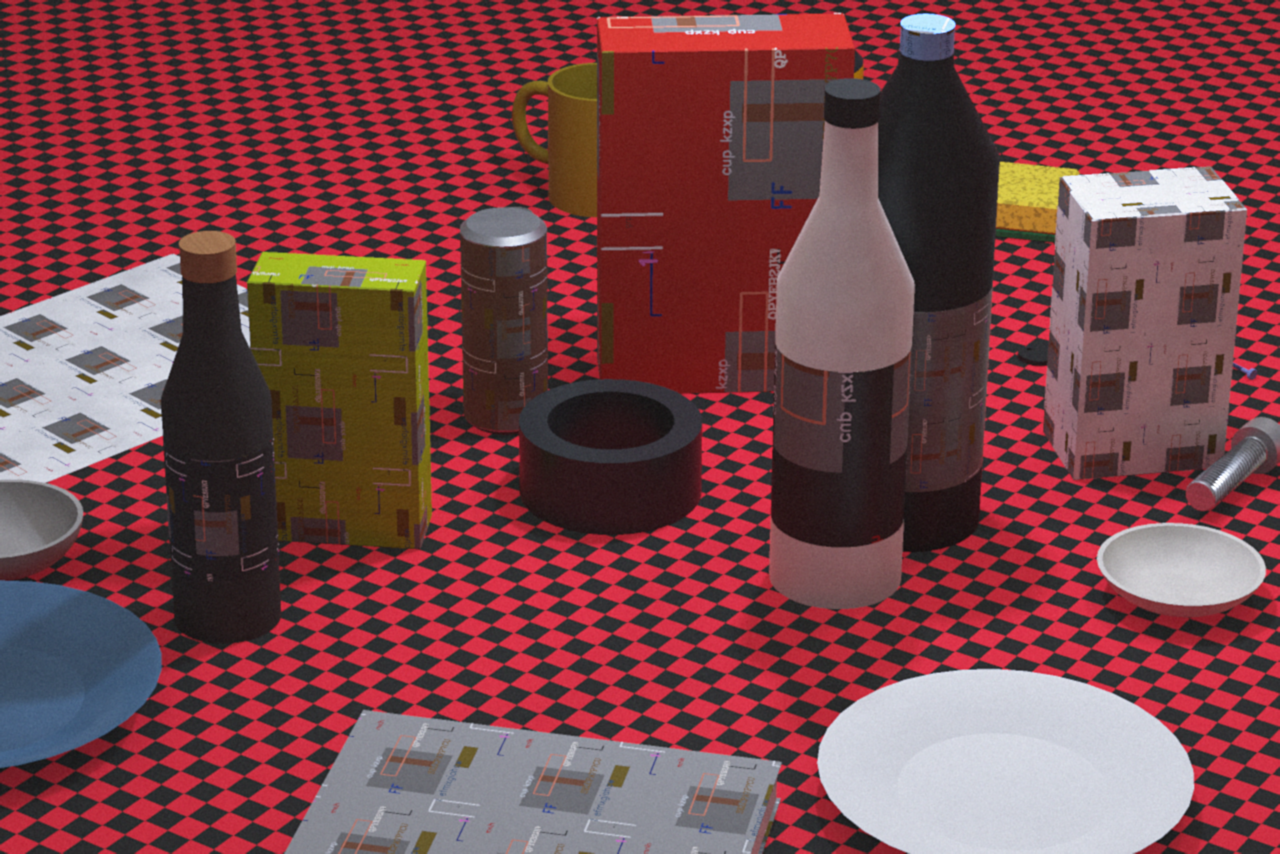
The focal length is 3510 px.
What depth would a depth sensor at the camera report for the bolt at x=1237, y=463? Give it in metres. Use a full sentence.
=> From the viewpoint of this photo, the bolt at x=1237, y=463 is 2.10 m away.
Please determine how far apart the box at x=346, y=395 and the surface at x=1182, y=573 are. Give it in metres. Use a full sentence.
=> distance from the box at x=346, y=395 to the surface at x=1182, y=573 is roughly 0.49 m
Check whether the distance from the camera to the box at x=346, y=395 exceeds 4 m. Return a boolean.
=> False
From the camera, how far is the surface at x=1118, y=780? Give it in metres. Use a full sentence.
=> The distance between the lens and the surface at x=1118, y=780 is 1.82 m.
